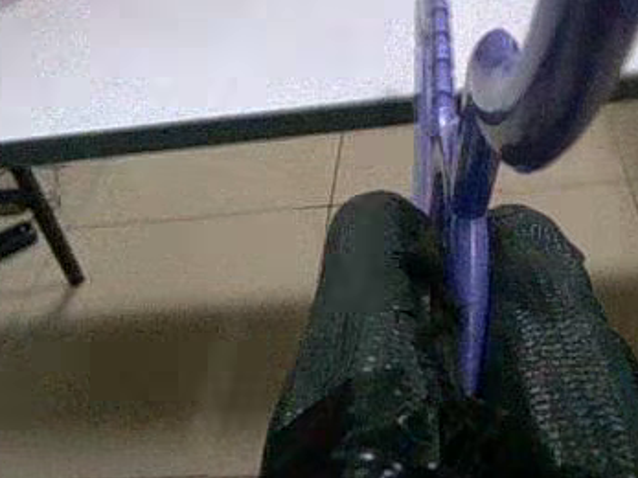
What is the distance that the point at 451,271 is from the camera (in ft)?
0.248

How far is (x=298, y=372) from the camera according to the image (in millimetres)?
67

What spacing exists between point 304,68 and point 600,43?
1.038ft

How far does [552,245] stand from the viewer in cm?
7.7

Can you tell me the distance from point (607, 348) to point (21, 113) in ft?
1.245

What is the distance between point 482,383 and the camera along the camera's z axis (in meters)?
0.068

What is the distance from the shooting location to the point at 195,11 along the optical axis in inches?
17.23

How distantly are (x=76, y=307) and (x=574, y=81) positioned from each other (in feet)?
4.137

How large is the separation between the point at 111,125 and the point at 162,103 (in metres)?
0.026

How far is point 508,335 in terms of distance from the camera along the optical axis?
67 mm

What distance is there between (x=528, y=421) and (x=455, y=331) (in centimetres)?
1.2

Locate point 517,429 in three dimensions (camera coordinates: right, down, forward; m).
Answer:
(0.016, 0.015, 0.061)

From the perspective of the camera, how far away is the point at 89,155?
371mm

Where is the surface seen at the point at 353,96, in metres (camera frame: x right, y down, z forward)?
(0.016, -0.063, 0.328)

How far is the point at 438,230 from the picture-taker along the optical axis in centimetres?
8.1

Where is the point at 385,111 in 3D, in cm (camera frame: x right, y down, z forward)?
(2.9, -5.5, 31.9)

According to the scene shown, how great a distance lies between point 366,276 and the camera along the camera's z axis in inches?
2.82
